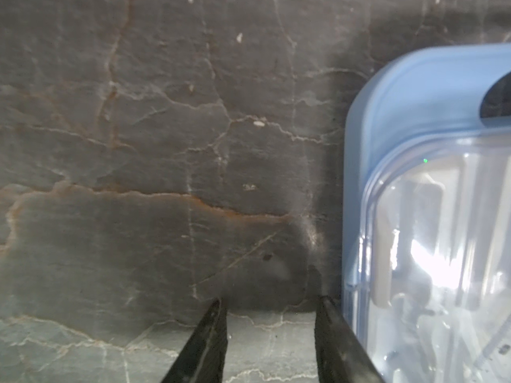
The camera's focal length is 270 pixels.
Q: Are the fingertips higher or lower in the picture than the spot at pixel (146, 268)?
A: lower
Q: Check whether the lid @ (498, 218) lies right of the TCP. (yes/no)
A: yes
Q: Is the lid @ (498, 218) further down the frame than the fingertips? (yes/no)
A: no
